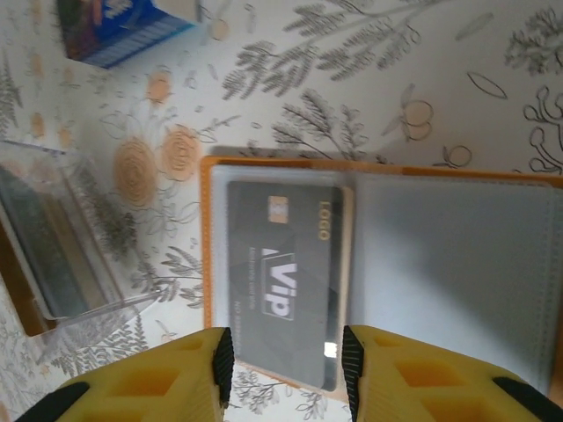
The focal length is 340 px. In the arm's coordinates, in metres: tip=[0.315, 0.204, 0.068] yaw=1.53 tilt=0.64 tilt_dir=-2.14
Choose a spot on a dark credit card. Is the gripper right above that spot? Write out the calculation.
Dark credit card: at (284, 226)
Going straight down, the gripper lands at: (351, 290)
Error right in the picture ≈ -0.029 m
Error up in the picture ≈ 0.023 m
Picture right, in the arm's axes = (cos(yaw), sin(yaw)) = (cos(1.53), sin(1.53)) = (0.041, 0.999)
Picture up, in the arm's axes = (-sin(yaw), cos(yaw)) = (-0.999, 0.041)
Move = error right × picture right + error up × picture up = -0.029 × (0.041, 0.999) + 0.023 × (-0.999, 0.041) = (-0.024, -0.028) m
Target = tip + move = (0.315, 0.204) + (-0.024, -0.028) = (0.291, 0.176) m
Length of the move = √((-0.024)² + (-0.028)²) = 0.037 m
Lined up (within 0.02 m)? 0.037 ≥ 0.02, so no
